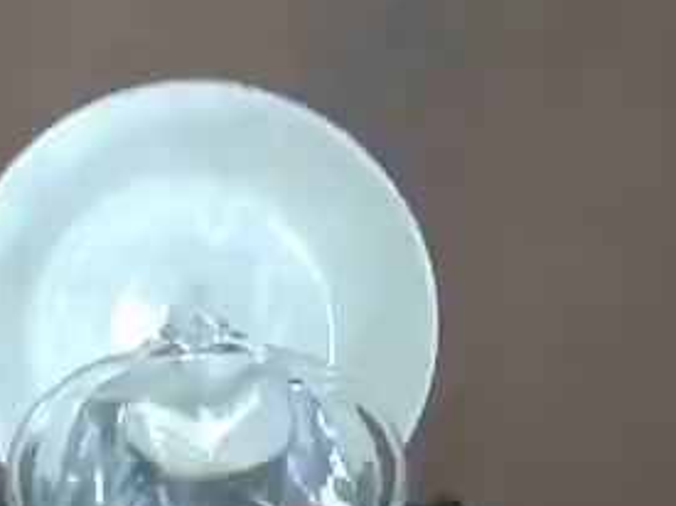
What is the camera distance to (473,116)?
0.312m

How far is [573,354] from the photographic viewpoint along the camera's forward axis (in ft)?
0.979

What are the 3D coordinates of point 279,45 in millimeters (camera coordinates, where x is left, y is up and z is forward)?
(19, 67, 304)

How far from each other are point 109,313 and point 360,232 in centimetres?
7.0

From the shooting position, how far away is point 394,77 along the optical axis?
1.015ft

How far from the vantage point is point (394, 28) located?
1.030ft

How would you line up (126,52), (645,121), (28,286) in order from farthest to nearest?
(645,121) > (126,52) > (28,286)

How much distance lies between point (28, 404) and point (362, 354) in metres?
0.086

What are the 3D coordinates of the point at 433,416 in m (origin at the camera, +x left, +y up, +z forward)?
(-0.028, -0.048, 0.284)

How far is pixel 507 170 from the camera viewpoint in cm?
30.9

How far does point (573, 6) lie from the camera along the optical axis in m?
0.331

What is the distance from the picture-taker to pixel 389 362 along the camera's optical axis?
24.8 cm

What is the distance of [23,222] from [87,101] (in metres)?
0.065

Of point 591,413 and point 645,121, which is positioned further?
point 645,121

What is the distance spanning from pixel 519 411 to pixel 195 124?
129 mm

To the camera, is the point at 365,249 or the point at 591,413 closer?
the point at 365,249

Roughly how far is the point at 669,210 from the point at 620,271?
2.9cm

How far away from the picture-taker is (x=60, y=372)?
0.237 metres

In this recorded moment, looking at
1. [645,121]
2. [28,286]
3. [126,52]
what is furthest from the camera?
[645,121]

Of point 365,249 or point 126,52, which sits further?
point 126,52

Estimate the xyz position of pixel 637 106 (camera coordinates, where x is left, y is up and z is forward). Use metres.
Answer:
(-0.100, 0.049, 0.326)

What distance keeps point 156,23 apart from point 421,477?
0.161 metres

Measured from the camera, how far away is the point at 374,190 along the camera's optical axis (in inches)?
9.93
